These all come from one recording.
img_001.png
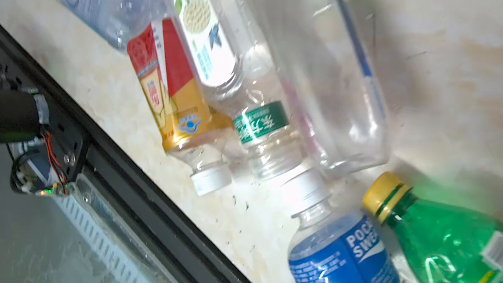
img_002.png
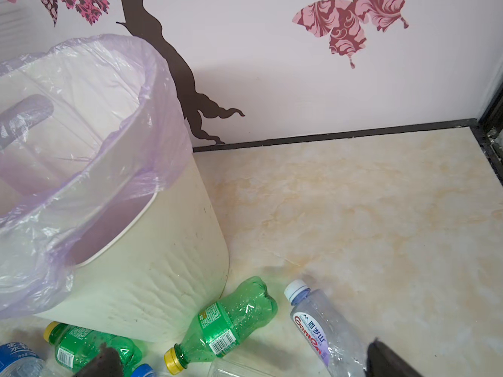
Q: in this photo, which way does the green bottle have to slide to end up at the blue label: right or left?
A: Left.
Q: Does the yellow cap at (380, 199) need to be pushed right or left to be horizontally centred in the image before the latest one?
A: Left.
